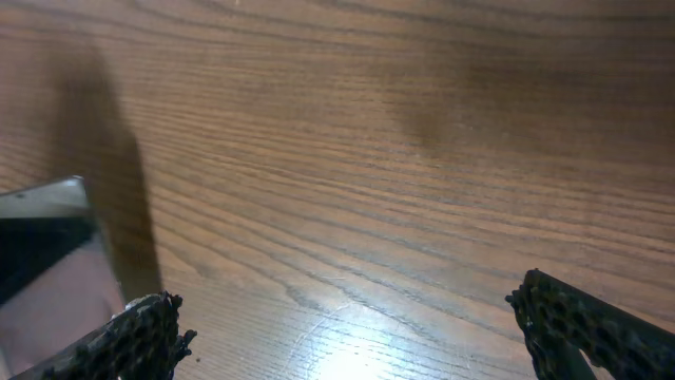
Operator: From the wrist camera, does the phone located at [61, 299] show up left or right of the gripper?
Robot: left
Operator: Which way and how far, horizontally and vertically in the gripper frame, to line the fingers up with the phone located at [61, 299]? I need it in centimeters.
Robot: left by 21, down by 11
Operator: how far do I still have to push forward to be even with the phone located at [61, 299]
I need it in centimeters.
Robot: 13
